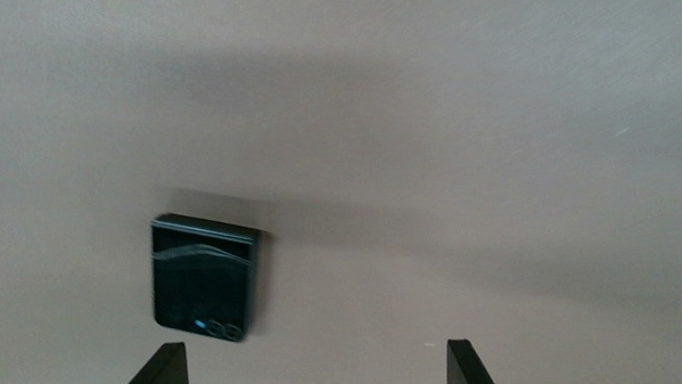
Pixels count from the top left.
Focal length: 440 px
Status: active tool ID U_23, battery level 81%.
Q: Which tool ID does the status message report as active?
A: The active tool ID is U_23.
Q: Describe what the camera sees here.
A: A small, dark, squarish device that looks like a folded flip phone lies on a plain greyish-beige surface, toward the left. Two dark gripper fingertips show at the bottom edge, and soft shadows fall across the otherwise empty surface.
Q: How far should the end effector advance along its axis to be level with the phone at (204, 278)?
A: That'd be 13.4cm.
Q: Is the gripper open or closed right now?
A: The gripper is open, with its two fingers spread apart.
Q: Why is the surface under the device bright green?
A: It isn't green; it's greyish beige.
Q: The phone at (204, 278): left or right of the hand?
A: From what I can see, left.
